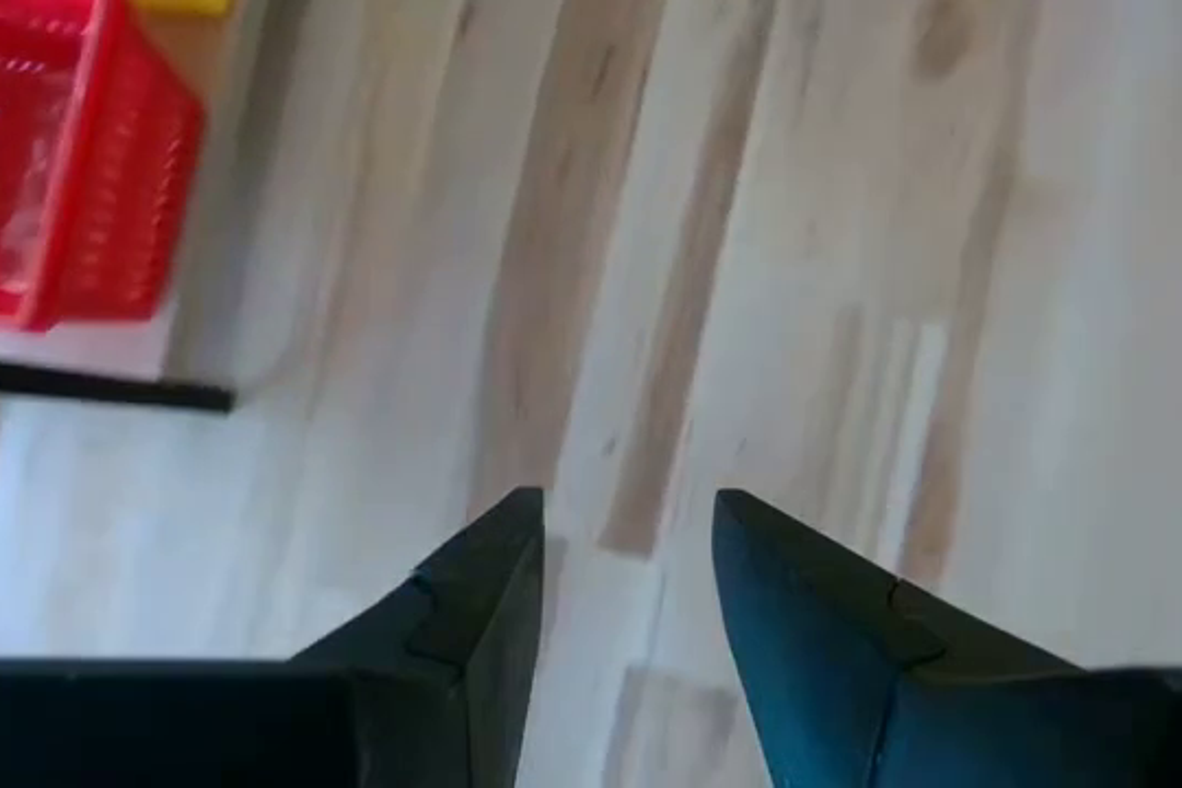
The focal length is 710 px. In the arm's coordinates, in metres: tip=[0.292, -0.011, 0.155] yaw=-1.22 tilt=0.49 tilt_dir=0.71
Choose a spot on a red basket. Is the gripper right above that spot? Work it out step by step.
Red basket: pixel (33, 108)
Going straight down, the gripper lands at: (684, 497)
Gap right in the image: about -0.274 m
Gap up in the image: about 0.165 m
Image right, in the arm's axes = (cos(yaw), sin(yaw)) = (cos(-1.22), sin(-1.22)) = (0.344, -0.939)
Image up, in the arm's axes = (-sin(yaw), cos(yaw)) = (0.939, 0.344)
Move = gap right * image right + gap up * image up = -0.274 * (0.344, -0.939) + 0.165 * (0.939, 0.344) = (0.061, 0.314) m
New position = tip + move = (0.292, -0.011) + (0.061, 0.314) = (0.353, 0.303) m
Length of the move = sqrt(0.061^2 + 0.314^2) = 0.320 m
Lined up (within 0.02 m)? 0.320 >= 0.02, so no
